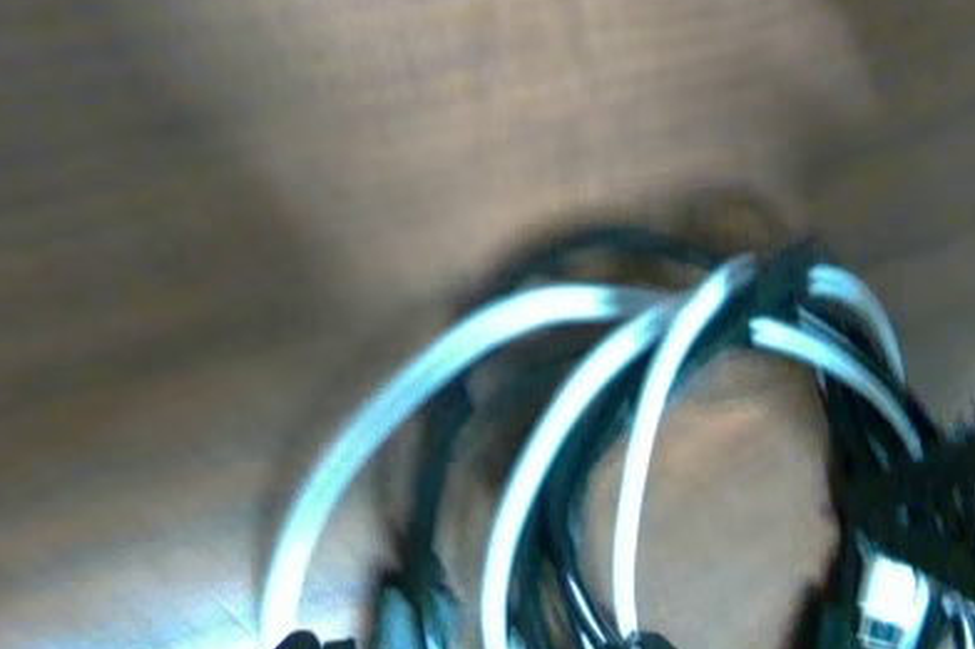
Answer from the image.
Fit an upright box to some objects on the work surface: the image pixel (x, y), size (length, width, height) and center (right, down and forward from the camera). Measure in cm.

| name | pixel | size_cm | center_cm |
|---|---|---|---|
| white cable | [705, 302] | [7.9, 1.7, 2.1] | [3.3, 2.4, 16.4] |

